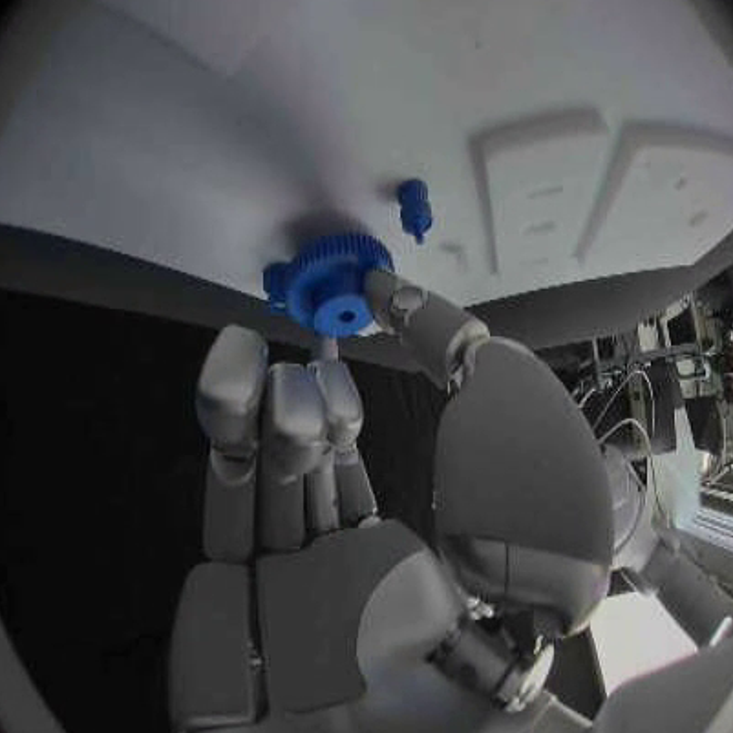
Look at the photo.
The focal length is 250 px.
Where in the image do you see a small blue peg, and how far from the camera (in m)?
<415, 209>, 0.09 m
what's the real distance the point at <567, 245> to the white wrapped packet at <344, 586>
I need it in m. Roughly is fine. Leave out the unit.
Can't see any white wrapped packet.
